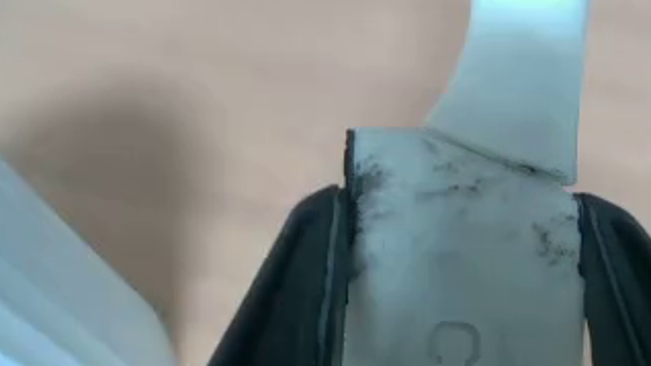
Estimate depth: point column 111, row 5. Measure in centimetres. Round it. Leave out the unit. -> 58
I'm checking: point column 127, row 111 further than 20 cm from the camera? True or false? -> true
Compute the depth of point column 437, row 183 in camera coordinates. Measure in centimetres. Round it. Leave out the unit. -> 13
